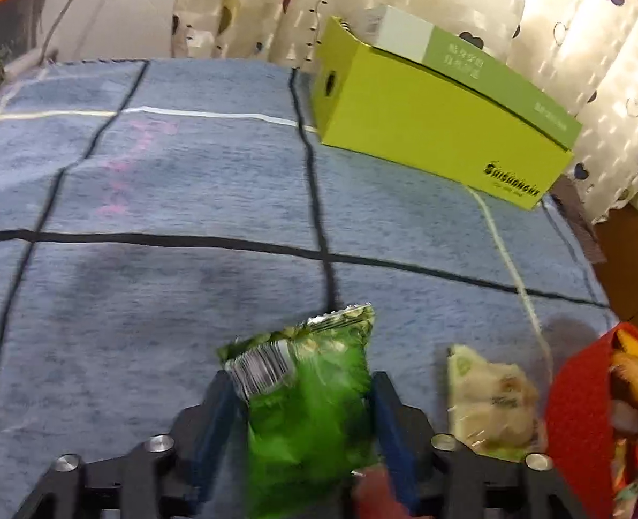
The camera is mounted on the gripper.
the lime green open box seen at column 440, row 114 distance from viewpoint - 24.4 centimeters
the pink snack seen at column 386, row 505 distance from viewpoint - 10.7 centimeters
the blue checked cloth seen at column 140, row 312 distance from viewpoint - 12.9 centimeters
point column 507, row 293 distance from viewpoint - 21.9 centimeters
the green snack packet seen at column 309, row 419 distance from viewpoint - 9.7 centimeters
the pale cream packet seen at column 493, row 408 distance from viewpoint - 13.2 centimeters
